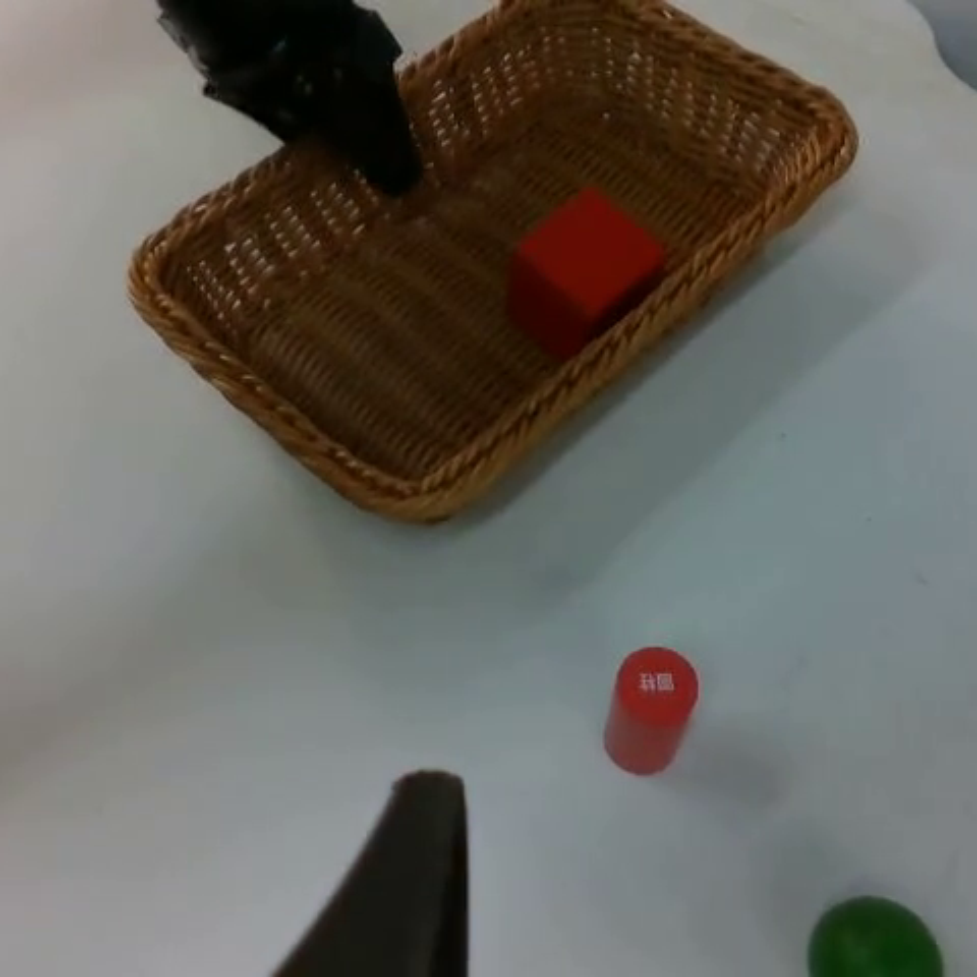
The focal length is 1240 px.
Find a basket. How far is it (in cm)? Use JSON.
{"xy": [338, 306], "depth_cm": 58.8}
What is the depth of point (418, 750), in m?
0.487
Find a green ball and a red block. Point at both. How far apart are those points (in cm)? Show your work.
Green ball: pixel (868, 937), depth ≈ 41.3 cm
Red block: pixel (587, 265), depth ≈ 52.2 cm
Offset in the image plane ≈ 25.9 cm
Depth offset = 52.2 - 41.3 = 10.9 cm
Distance = √(offset in the image plane² + depth offset²) = √(25.9² + 10.9²) = 28.1 cm
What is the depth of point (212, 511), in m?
0.543
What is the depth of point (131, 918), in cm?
45.7
